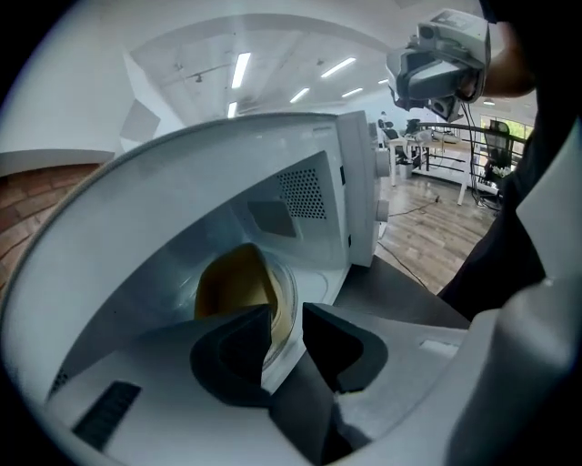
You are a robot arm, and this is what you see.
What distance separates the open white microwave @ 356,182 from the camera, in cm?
The depth is 15.3cm.
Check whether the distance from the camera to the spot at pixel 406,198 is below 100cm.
no
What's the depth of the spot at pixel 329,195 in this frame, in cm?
That's 14.3cm.
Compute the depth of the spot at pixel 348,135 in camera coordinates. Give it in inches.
I'd say 4.8in.
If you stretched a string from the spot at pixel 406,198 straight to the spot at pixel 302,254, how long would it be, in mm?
~2195mm
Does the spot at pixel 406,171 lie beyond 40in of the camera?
yes
